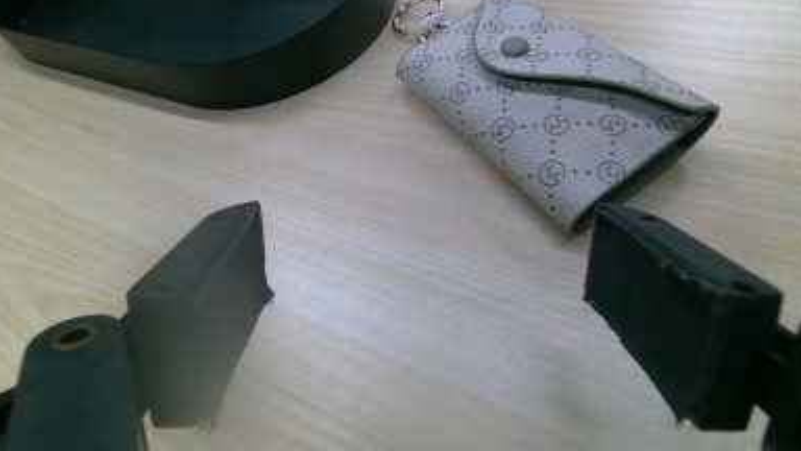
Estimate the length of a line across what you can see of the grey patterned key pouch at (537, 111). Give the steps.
Real size ≈ 5.9 cm
Edges: (493, 160), (601, 42)
Apparent size = √((601 − 493)² + (160 − 42)²) = 160 px
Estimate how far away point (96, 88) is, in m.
0.261
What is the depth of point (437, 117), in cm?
19.5
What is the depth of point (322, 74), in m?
0.220
